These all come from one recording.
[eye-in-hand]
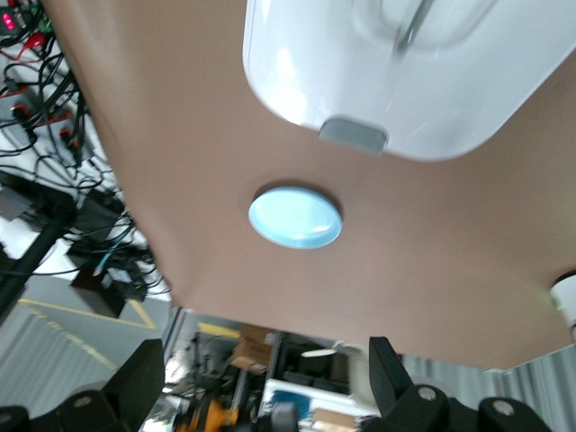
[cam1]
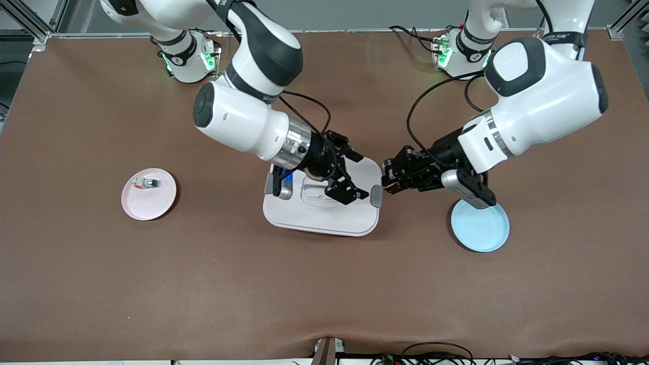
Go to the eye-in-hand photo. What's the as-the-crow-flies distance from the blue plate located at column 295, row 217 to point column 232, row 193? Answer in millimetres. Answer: 134 millimetres
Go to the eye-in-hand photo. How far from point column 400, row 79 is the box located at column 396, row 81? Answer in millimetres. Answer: 3 millimetres
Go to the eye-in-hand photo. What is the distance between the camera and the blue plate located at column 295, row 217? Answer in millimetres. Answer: 704 millimetres
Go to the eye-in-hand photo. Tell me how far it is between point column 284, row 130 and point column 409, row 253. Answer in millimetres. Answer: 390 millimetres
